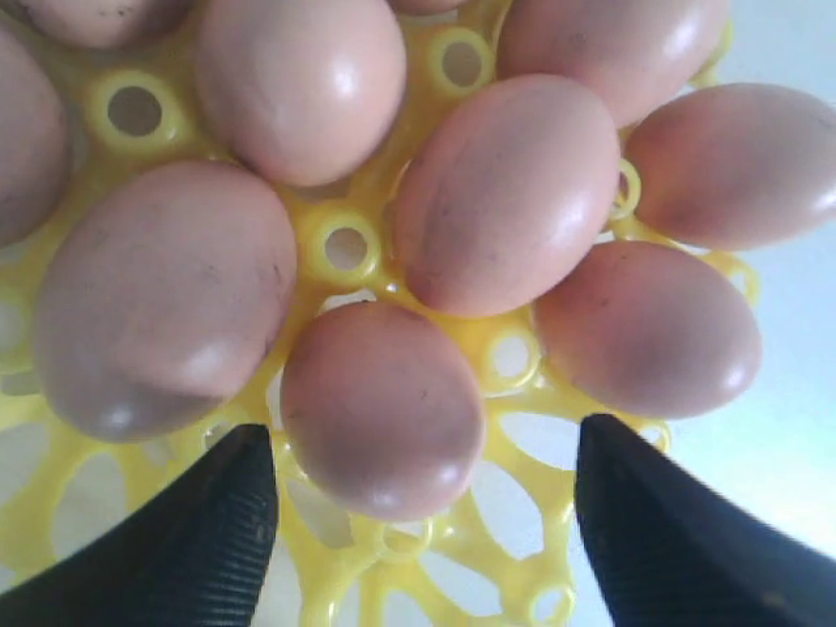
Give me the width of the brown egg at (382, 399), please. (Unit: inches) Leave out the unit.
1.7
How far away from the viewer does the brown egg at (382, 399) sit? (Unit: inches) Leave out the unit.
4.7
